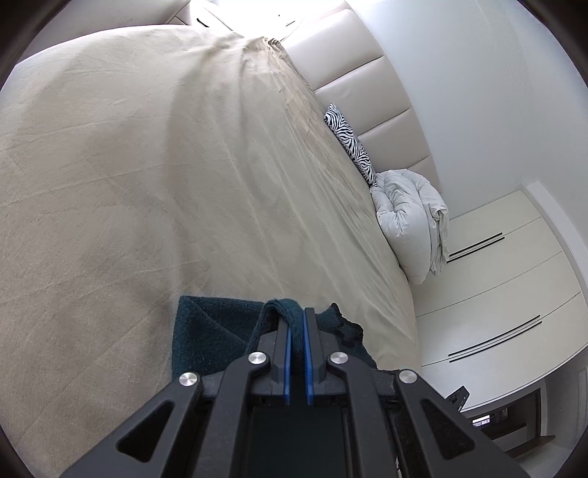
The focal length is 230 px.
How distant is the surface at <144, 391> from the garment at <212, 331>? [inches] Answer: Around 2.6 inches.
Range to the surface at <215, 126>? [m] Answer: It's 0.238 metres away.
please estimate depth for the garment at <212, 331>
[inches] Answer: It's about 5.6 inches away.
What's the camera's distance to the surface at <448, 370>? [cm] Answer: Around 138.9 centimetres.
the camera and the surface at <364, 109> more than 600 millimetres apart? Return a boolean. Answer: true
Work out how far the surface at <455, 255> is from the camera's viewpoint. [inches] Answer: The depth is 74.8 inches.
